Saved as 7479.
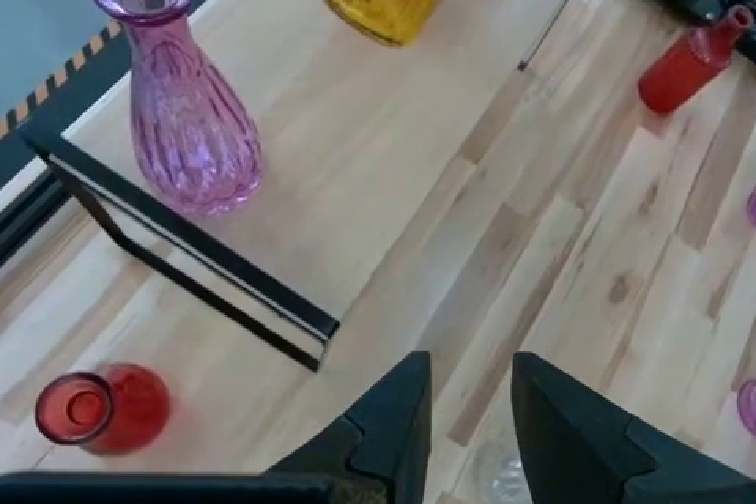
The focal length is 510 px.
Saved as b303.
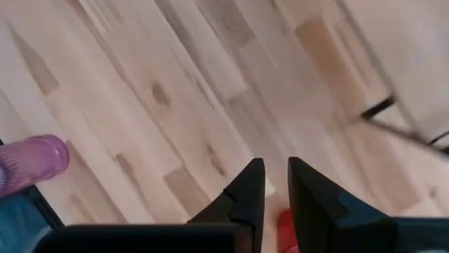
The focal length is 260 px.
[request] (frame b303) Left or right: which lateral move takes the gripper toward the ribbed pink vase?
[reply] Left
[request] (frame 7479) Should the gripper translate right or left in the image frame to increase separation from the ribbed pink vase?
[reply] Right
